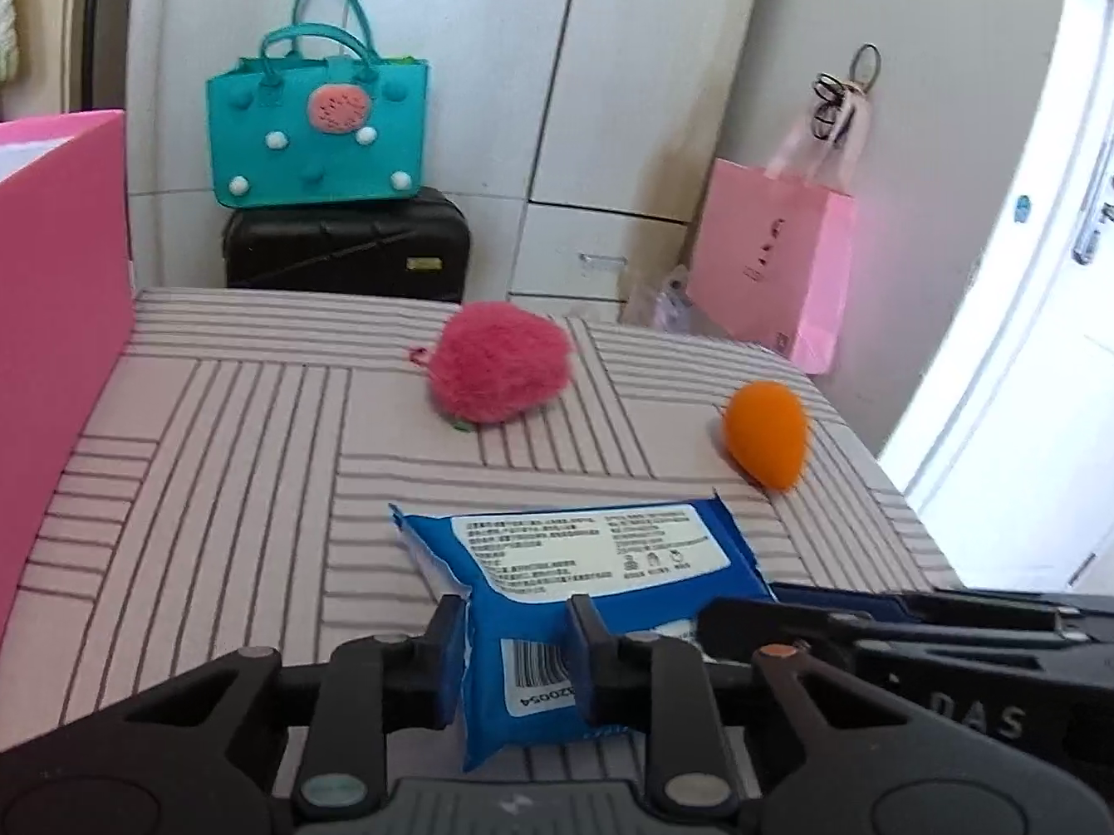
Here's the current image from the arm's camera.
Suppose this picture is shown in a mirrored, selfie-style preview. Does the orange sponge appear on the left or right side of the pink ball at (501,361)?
left
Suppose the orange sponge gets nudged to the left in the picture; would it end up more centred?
yes
